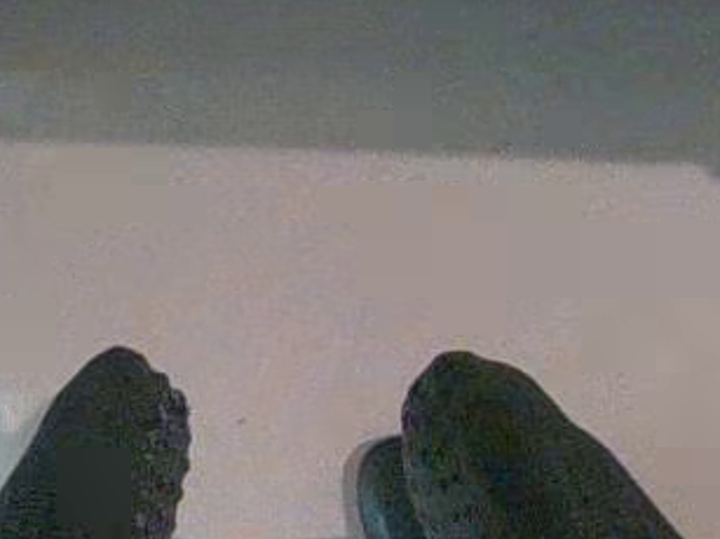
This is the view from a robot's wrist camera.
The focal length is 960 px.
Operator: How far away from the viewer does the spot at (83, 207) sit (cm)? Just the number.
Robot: 68.5
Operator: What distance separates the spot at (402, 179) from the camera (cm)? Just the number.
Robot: 68.6
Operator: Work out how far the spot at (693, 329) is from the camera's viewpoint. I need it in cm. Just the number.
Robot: 67.2
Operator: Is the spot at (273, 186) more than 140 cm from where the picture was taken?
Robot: No
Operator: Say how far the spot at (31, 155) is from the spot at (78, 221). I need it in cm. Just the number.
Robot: 6.2
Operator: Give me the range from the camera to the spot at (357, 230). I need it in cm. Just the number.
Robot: 68.3
